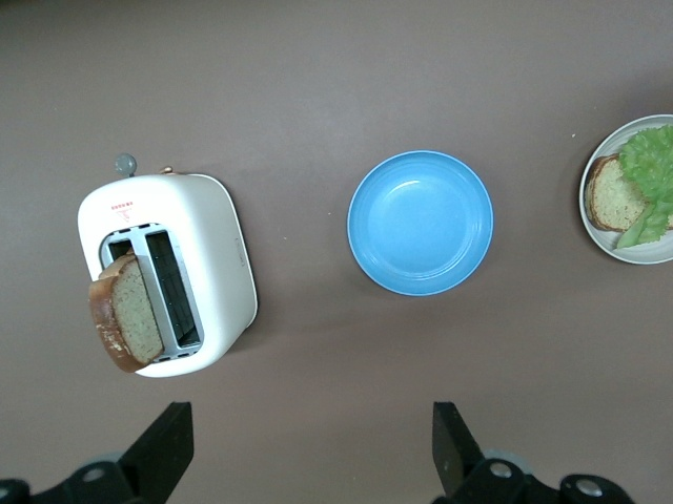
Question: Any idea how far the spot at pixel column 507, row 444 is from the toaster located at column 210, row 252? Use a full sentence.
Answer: The real-world distance between the spot at pixel column 507, row 444 and the toaster located at column 210, row 252 is approximately 0.536m.

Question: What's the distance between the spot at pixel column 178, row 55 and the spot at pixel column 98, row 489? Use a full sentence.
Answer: Between the spot at pixel column 178, row 55 and the spot at pixel column 98, row 489, the distance is 0.583m.

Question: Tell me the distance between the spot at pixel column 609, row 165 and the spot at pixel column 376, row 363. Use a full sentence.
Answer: A string stretched from the spot at pixel column 609, row 165 to the spot at pixel column 376, row 363 would measure 0.425m.

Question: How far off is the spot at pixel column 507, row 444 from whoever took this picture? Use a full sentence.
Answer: The z-distance from the camera to the spot at pixel column 507, row 444 is 0.634m.

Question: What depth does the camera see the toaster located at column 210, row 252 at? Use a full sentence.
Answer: The camera depth at the toaster located at column 210, row 252 is 0.450m.

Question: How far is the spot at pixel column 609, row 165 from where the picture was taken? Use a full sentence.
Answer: The camera depth at the spot at pixel column 609, row 165 is 0.544m.

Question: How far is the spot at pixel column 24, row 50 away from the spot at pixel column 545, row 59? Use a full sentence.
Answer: The real-world distance between the spot at pixel column 24, row 50 and the spot at pixel column 545, row 59 is approximately 0.706m.

